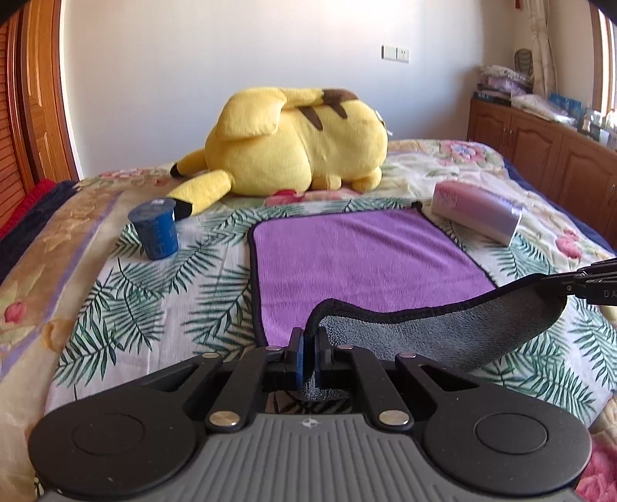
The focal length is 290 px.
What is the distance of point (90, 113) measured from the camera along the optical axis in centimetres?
104.8

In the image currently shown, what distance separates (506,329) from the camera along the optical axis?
0.184 m

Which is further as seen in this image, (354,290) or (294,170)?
(294,170)

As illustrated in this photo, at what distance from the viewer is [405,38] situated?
1141 millimetres

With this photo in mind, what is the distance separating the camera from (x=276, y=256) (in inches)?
13.18

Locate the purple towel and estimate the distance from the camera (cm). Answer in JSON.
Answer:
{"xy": [358, 263], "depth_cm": 32.6}

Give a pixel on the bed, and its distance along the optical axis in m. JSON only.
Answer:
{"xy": [115, 293], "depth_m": 0.280}

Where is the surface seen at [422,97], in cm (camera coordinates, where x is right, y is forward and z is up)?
(64.5, 137.0, 99.3)

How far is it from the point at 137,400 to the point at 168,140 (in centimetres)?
159.4

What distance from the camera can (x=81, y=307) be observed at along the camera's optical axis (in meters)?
0.271

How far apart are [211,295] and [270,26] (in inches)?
56.44

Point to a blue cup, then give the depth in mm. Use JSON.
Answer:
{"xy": [155, 228], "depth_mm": 311}

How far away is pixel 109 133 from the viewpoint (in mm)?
1161

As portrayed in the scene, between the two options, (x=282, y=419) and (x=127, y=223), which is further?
(x=127, y=223)

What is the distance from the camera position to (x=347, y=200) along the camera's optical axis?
1.557ft

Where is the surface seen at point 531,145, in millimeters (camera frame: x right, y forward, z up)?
(1120, 1038, 621)

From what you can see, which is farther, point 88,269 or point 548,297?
point 88,269

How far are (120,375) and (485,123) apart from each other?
1928 mm

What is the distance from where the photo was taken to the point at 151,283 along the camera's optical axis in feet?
0.982

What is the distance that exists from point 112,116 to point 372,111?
1.422 metres
